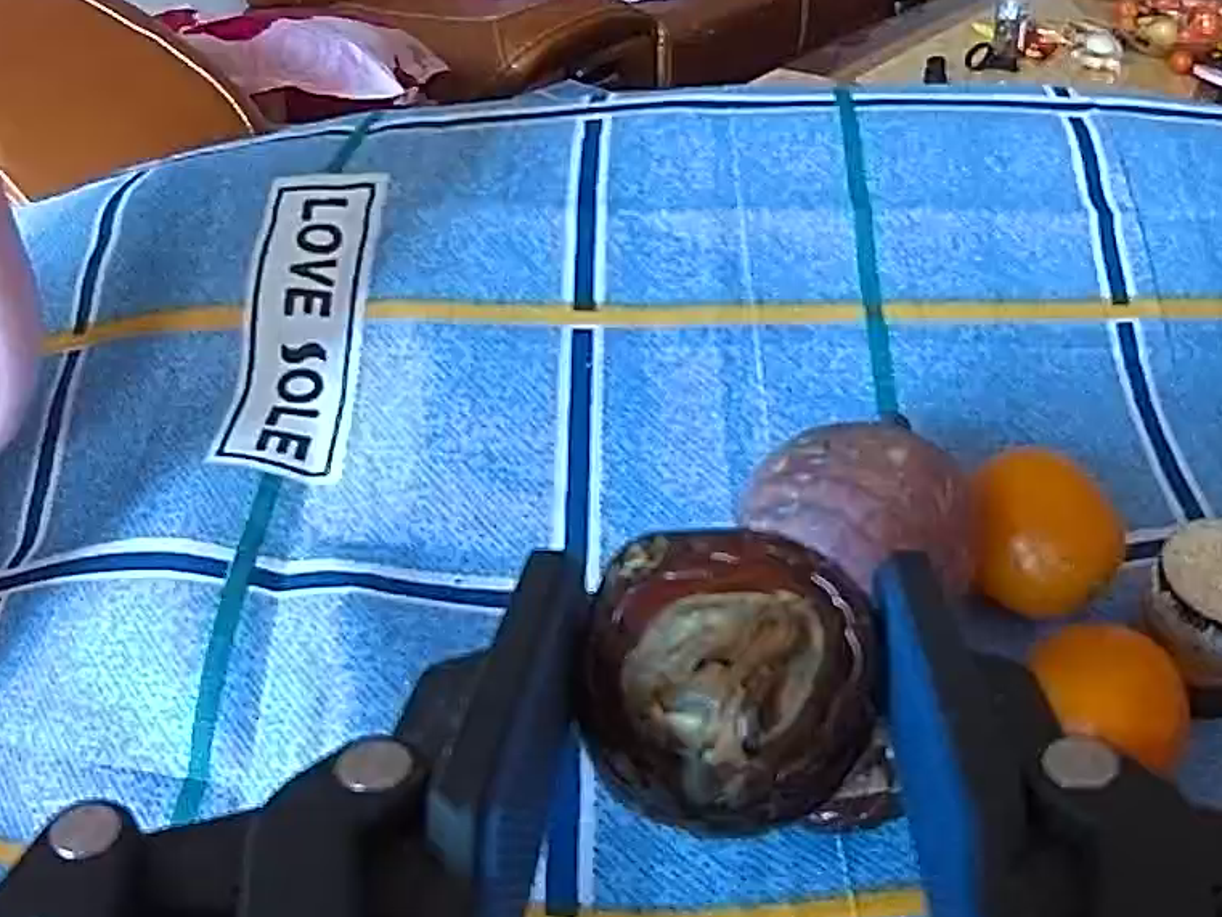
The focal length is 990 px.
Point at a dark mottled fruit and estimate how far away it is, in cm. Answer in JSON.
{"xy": [731, 649], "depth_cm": 9.9}
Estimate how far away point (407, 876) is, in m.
0.068
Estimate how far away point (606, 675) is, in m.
0.101
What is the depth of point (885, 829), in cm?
16.1
